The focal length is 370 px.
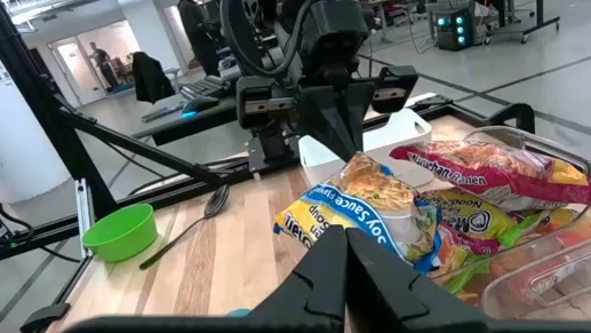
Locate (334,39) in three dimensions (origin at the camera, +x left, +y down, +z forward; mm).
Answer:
(-35, -112, 330)

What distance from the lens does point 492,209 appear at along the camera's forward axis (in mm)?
301

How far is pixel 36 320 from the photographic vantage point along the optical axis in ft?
1.688

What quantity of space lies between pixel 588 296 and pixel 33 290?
9.897 feet

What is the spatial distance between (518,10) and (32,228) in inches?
230.63

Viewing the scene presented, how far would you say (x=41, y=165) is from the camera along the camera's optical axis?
383.2 cm

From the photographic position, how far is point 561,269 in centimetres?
30.4

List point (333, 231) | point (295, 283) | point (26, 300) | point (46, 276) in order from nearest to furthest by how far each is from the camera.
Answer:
point (295, 283) → point (333, 231) → point (26, 300) → point (46, 276)

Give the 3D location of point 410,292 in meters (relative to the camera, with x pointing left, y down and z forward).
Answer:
(-0.020, 0.022, 0.064)

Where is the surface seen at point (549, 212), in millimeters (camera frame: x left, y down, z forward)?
(-213, 38, 299)

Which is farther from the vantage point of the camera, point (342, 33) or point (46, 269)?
point (46, 269)

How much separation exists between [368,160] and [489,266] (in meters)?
0.131

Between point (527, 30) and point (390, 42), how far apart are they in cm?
216.6

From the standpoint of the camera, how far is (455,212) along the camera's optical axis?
318mm

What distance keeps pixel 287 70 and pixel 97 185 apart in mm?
544

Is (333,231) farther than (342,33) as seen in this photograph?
No

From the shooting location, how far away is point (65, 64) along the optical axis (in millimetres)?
4892

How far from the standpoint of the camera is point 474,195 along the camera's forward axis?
0.967 ft

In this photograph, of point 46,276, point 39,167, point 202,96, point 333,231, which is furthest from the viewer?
point 39,167

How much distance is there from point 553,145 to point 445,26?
504.6 centimetres

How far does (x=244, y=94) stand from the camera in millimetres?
339

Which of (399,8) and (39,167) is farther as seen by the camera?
(399,8)

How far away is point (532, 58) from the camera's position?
3657mm
